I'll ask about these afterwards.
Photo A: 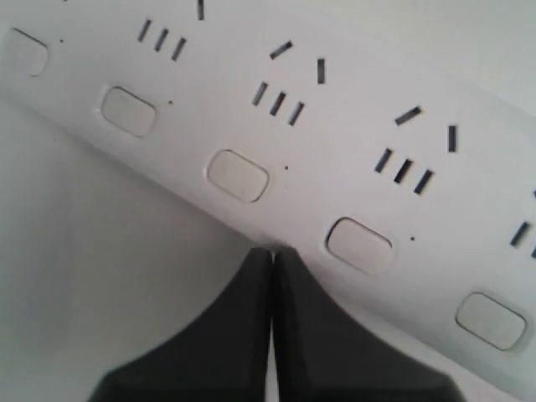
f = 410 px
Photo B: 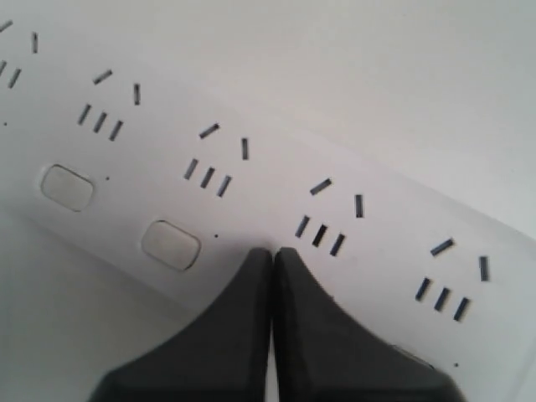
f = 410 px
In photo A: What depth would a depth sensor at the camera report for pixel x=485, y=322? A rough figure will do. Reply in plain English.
Looks like 12 centimeters.
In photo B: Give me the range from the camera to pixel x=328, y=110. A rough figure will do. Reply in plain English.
14 centimeters from the camera.
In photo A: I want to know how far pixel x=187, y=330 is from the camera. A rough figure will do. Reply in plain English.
Its depth is about 7 centimeters.
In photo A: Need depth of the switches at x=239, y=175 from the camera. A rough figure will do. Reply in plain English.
About 13 centimeters from the camera.
